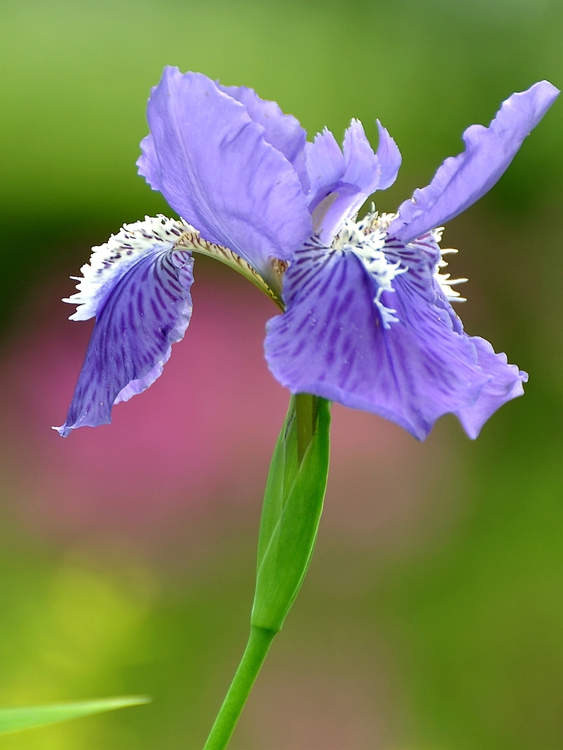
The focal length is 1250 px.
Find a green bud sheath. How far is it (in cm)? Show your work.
Pixel: (291, 508)
Edge pixels: (269, 628), (314, 396)
Size in the image = √((314 − 269)² + (628 − 396)²) = 236 px
Real size ≈ 4.8 cm
Distance = focal length × real size ÷ size in the image = 1250 × 4.8 ÷ 236 = 25.4 cm
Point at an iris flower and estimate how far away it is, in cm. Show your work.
Pixel: (299, 259)
Edge pixels: (97, 247), (457, 281)
Size in the image = √((457 − 97)² + (281 − 247)²) = 362 px
Real size ≈ 7.5 cm
Distance = focal length × real size ÷ size in the image = 1250 × 7.5 ÷ 362 = 25.9 cm
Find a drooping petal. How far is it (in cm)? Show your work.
Pixel: (366, 349)
Edge pixels: (284, 296), (477, 395)
Size in the image = √((477 − 284)² + (395 − 296)²) = 217 px
Real size ≈ 4.3 cm
Distance = focal length × real size ÷ size in the image = 1250 × 4.3 ÷ 217 = 24.8 cm
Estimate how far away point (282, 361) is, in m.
0.238
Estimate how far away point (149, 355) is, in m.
0.276
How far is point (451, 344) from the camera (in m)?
0.252
